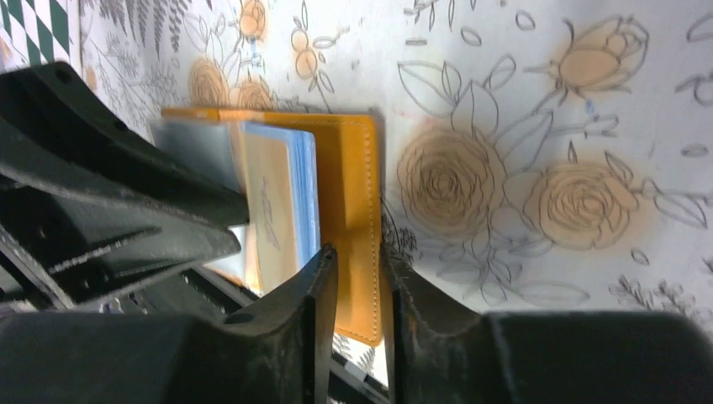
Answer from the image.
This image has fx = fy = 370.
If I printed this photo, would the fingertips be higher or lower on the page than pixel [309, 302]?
Higher.
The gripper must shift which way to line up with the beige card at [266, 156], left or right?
Left.
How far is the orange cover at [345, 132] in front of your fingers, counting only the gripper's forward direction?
Approximately 1.3 in.
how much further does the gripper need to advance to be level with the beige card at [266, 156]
Approximately 1.5 in.
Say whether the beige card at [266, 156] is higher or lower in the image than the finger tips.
Higher.
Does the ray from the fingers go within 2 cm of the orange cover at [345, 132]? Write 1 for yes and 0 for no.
0
